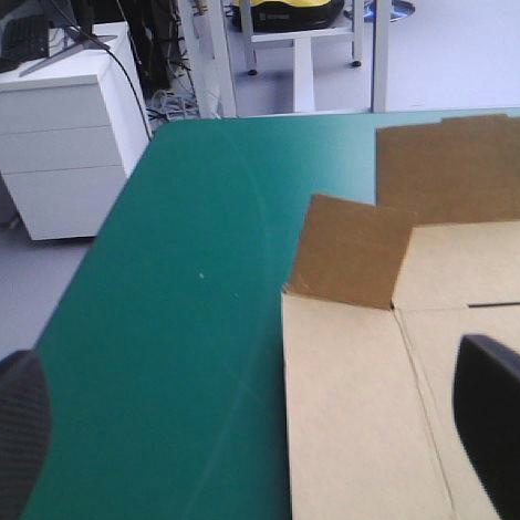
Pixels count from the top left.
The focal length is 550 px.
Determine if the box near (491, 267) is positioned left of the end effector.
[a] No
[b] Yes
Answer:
a
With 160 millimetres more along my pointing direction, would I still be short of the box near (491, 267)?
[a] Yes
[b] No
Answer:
a
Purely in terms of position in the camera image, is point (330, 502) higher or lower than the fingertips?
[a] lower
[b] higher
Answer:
a
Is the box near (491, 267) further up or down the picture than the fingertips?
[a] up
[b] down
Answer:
a
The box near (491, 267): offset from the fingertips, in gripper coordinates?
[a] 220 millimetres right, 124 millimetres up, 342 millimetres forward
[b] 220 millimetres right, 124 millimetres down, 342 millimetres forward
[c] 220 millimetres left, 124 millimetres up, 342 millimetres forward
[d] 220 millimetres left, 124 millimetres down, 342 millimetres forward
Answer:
b
